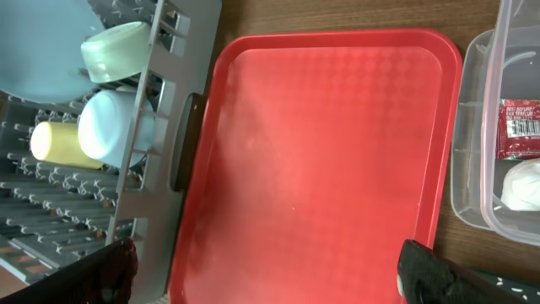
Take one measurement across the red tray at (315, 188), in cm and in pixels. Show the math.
Actual size ≈ 29.6 cm
Edge pixels: (198, 149), (441, 190)
Apparent size = √((441 - 198)² + (190 - 149)²) = 246 px
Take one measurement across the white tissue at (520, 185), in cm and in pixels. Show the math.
Actual size ≈ 3.8 cm
Edge pixels: (520, 163), (520, 210)
Apparent size = 210 - 163 = 47 px
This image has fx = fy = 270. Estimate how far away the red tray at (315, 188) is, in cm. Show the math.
Distance from the camera = focal length · actual size / apparent size = 270 · 29.6 / 246 = 32.5 cm
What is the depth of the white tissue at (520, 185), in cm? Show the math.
Distance from the camera = focal length · actual size / apparent size = 270 · 3.8 / 47 = 21.8 cm
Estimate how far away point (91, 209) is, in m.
0.418
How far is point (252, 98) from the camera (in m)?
0.376
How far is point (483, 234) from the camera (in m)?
0.250
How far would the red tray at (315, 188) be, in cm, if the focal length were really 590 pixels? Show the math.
Distance from the camera = focal length · actual size / apparent size = 590 · 29.6 / 246 = 71.0 cm
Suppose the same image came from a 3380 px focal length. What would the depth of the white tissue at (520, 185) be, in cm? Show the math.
Distance from the camera = focal length · actual size / apparent size = 3380 · 3.8 / 47 = 273.3 cm
